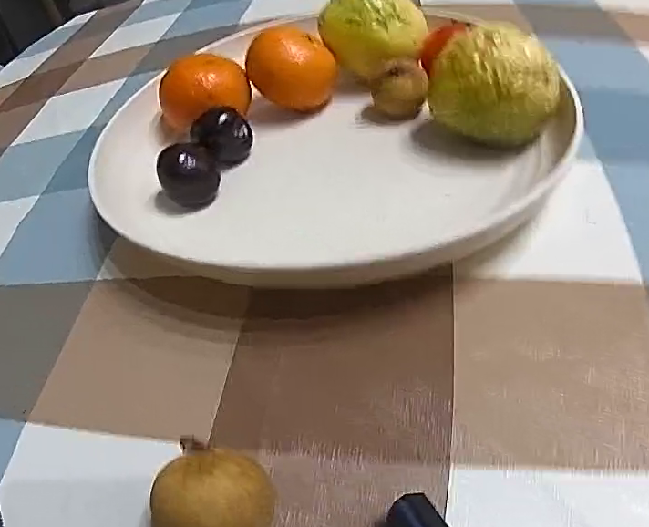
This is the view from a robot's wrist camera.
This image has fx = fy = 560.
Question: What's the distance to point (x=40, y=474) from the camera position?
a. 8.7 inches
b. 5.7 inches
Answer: b

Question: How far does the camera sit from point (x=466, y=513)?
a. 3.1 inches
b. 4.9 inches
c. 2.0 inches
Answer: b

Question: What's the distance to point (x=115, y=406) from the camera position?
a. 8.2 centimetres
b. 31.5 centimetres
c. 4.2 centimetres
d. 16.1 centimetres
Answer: d

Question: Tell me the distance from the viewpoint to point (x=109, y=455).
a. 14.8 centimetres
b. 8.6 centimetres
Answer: a

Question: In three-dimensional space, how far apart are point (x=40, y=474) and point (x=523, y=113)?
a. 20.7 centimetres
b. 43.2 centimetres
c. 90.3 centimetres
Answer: a

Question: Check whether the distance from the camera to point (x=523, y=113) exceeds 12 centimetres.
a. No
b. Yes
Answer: b

